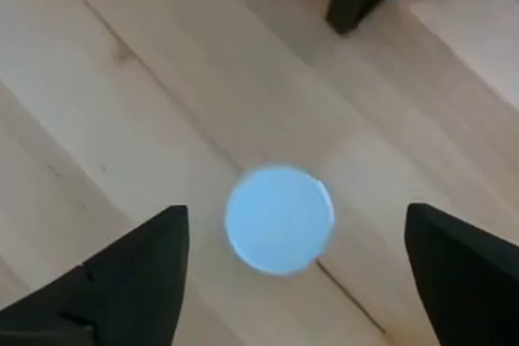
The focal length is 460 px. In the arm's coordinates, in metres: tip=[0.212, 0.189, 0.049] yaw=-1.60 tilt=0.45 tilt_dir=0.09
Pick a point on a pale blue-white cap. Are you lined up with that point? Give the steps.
Pale blue-white cap: pixel (279, 221)
Where the gripper would land: (307, 227)
Gap right in the picture ≈ -0.007 m
Gap up in the picture ≈ 0.002 m
Picture right, in the arm's axes = (cos(yaw), sin(yaw)) = (cos(-1.60), sin(-1.60)) = (-0.029, -1.000)
Picture up, in the arm's axes = (-sin(yaw), cos(yaw)) = (1.000, -0.029)
Move = gap right × picture right + gap up × picture up = -0.007 × (-0.029, -1.000) + 0.002 × (1.000, -0.029) = (0.002, 0.007) m
Goal = tip + move = (0.212, 0.189) + (0.002, 0.007) = (0.214, 0.196) m
Length of the move = √(0.002² + 0.007²) = 0.007 m
Lined up (within 0.02 m)? 0.007 < 0.02, so yes
